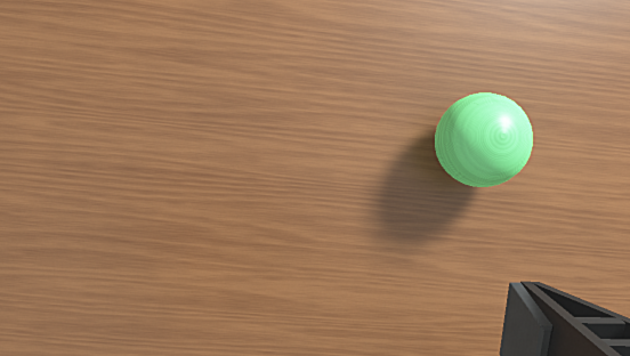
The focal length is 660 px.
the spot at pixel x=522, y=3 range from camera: 445 mm
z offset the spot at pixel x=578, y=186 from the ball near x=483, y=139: 67 mm
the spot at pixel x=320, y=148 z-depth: 421 mm
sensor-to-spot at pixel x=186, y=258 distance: 405 mm
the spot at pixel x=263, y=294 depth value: 412 mm
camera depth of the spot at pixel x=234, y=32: 415 mm
